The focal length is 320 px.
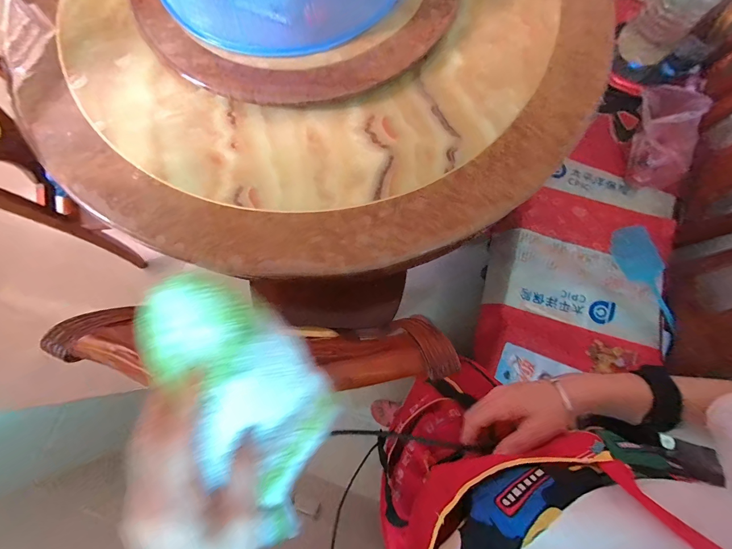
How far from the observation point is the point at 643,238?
98.6cm

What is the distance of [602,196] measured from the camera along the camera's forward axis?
3.356 ft

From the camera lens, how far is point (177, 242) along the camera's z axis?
624 millimetres

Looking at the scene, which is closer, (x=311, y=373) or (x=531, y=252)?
(x=311, y=373)

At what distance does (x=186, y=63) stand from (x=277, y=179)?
0.314 metres

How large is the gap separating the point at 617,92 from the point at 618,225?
43.5cm

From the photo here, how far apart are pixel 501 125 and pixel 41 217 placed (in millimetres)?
1278

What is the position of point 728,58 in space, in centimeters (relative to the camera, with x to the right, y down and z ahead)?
(114.2, -68.0, 100.8)

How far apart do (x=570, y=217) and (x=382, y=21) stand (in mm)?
755

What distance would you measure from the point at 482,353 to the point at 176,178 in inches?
35.04

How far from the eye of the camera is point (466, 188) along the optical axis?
66.7 cm

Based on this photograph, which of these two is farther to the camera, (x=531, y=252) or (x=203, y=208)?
(x=531, y=252)

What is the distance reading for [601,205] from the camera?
1012 millimetres

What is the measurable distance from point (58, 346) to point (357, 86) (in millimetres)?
668

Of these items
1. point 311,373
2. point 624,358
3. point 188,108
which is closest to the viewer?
point 311,373

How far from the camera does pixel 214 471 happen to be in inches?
7.45

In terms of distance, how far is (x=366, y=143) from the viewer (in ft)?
2.242

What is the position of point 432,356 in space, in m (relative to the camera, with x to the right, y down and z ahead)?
(0.076, 0.095, 0.368)

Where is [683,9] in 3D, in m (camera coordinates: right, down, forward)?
(0.911, -0.760, 0.917)

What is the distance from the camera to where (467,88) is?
2.320 feet

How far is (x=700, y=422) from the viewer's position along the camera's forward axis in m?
0.300

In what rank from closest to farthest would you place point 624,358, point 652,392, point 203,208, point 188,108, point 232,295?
1. point 232,295
2. point 652,392
3. point 203,208
4. point 188,108
5. point 624,358

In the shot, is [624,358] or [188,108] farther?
[624,358]
